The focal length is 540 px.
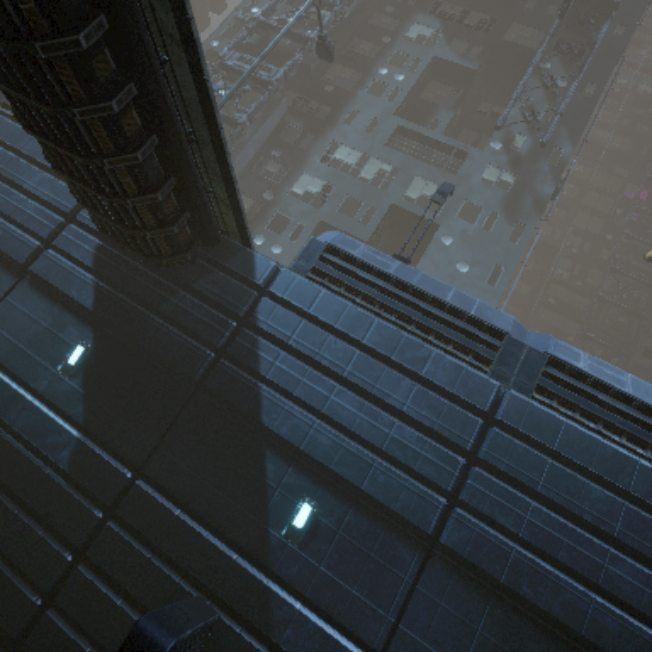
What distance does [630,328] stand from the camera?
55.0 meters

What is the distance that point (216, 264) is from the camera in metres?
14.1

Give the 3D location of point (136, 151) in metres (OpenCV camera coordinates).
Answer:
(-3.51, -3.23, 9.41)

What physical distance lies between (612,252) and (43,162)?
55.5m

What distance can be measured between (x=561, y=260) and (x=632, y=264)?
6.21 metres

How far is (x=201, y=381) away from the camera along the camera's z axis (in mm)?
13204

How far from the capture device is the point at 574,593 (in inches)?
454

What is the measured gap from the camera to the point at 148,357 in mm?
13335

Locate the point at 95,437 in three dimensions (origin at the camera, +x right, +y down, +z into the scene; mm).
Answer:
(-5471, 2550, 12893)

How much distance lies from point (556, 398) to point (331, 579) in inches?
250

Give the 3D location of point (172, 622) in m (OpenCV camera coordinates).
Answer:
(-2.35, 4.34, 8.70)

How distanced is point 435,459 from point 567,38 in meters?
35.0

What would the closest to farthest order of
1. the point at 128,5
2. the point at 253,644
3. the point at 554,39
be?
the point at 128,5 → the point at 253,644 → the point at 554,39

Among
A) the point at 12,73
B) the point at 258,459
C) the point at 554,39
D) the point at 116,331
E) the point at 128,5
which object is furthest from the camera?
the point at 554,39

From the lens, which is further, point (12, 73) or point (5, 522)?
point (5, 522)

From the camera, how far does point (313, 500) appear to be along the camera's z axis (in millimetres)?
12261

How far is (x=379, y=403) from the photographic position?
12.8 meters

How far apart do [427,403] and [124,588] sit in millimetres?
7318

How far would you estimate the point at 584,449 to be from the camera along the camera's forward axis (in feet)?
40.8

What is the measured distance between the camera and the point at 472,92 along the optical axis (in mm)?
37857

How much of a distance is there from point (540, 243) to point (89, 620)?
5670 centimetres

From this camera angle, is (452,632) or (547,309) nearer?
(452,632)
